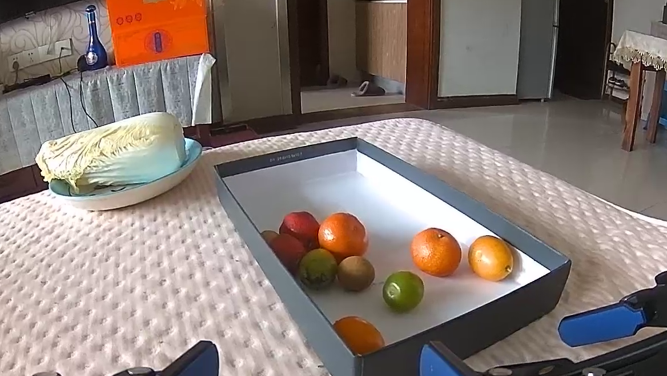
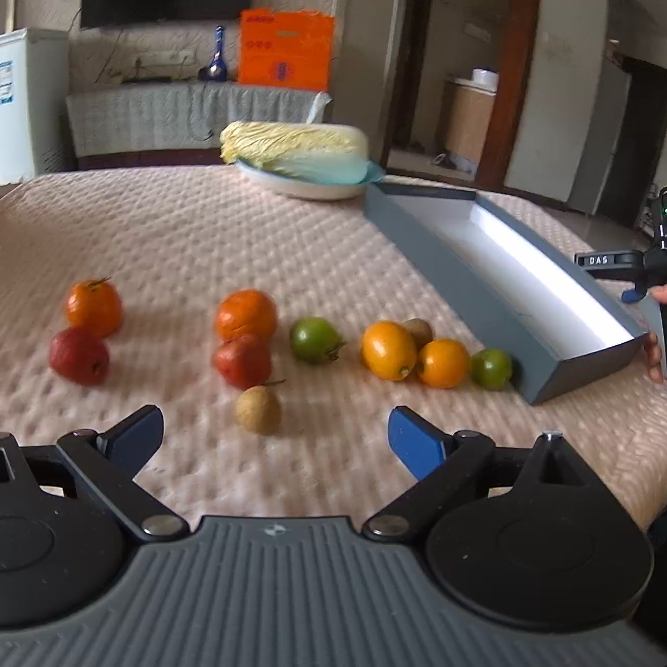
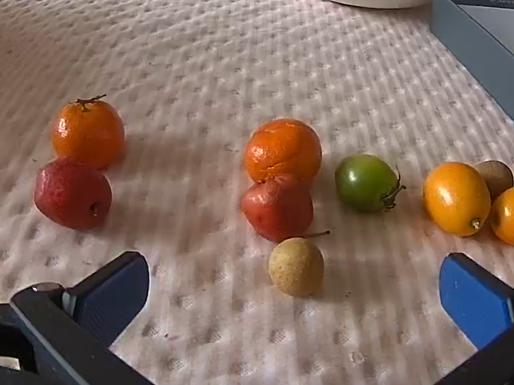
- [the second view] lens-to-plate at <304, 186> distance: 429 mm
